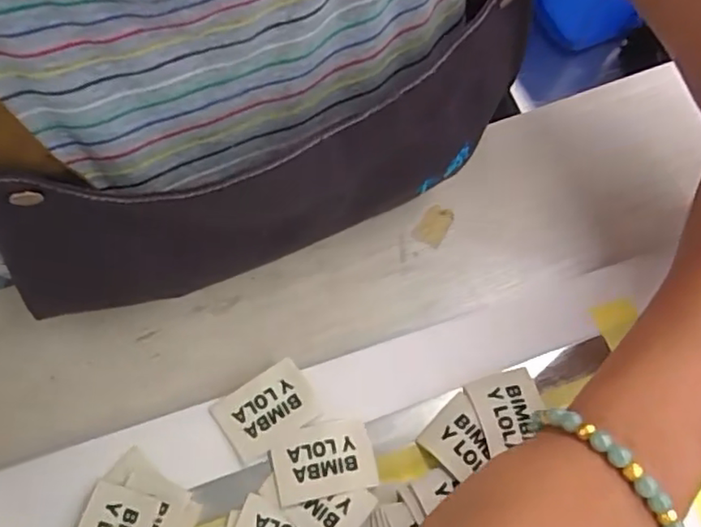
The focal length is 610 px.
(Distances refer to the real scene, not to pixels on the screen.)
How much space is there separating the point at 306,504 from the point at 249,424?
0.156 feet

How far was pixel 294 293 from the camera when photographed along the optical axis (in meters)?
0.353

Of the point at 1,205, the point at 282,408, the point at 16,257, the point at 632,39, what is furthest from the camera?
the point at 632,39

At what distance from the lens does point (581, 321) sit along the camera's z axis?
33.4 centimetres

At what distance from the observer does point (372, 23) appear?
23.6 cm

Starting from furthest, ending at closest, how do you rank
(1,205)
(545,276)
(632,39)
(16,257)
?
(632,39) → (545,276) → (16,257) → (1,205)

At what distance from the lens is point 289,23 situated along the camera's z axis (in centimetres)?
22.7

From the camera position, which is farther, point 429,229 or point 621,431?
point 429,229

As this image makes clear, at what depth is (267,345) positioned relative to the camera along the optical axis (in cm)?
34.0

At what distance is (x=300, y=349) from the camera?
0.339m

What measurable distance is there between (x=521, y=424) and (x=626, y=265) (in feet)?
0.375

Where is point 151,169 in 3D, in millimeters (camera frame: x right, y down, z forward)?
(-81, -38, 245)

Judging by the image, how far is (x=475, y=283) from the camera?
1.163 ft

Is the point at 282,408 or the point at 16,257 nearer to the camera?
the point at 16,257

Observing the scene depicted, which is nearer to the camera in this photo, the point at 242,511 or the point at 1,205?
the point at 1,205

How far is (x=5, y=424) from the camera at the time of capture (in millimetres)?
325

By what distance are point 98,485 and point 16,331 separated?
11.1 centimetres

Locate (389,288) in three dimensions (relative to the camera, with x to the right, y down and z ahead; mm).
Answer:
(22, 14, 353)

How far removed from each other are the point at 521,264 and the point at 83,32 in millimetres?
259

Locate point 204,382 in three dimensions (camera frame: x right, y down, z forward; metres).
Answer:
(-0.081, 0.066, 0.333)

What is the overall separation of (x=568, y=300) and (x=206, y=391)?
205mm

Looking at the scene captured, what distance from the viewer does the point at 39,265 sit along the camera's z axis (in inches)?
9.98

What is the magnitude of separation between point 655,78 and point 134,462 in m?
0.383
